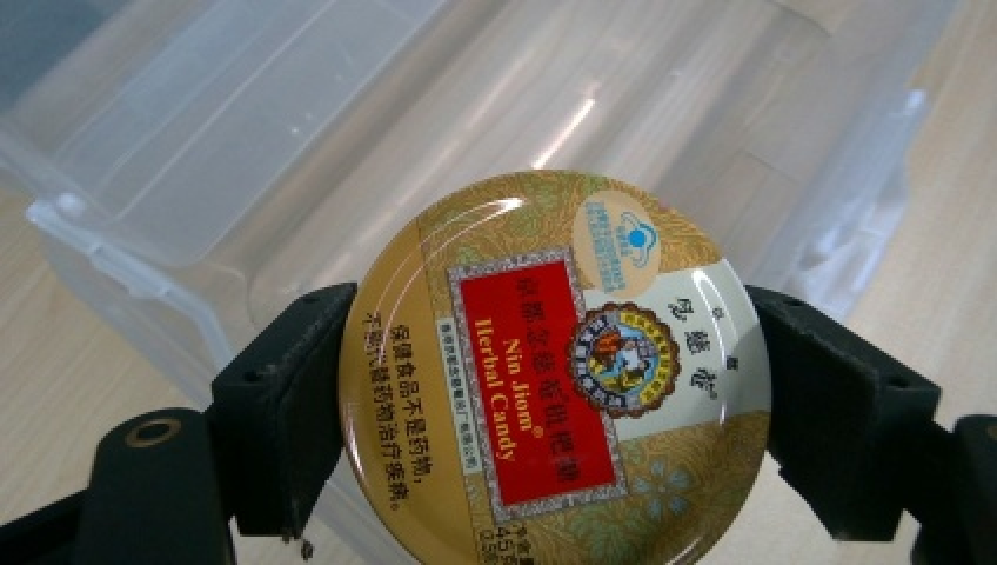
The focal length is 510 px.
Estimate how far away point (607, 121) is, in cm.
26.6
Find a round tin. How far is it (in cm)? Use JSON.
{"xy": [556, 361], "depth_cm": 7.8}
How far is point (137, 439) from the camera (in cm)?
6.2
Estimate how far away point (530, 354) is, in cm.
7.8
